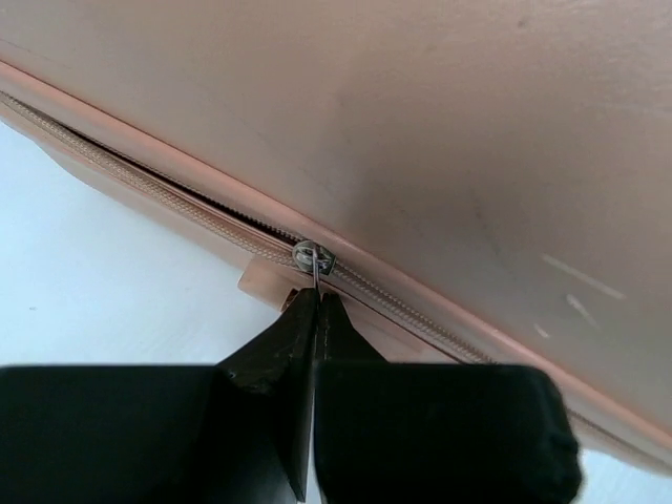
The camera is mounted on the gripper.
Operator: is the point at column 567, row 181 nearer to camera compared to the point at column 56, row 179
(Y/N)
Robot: Y
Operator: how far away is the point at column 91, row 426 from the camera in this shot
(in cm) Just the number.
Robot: 3.0
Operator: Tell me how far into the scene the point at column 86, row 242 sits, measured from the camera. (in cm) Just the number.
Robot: 24.0
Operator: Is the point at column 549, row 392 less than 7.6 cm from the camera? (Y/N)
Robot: Y
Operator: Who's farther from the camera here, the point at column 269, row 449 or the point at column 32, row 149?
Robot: point at column 32, row 149
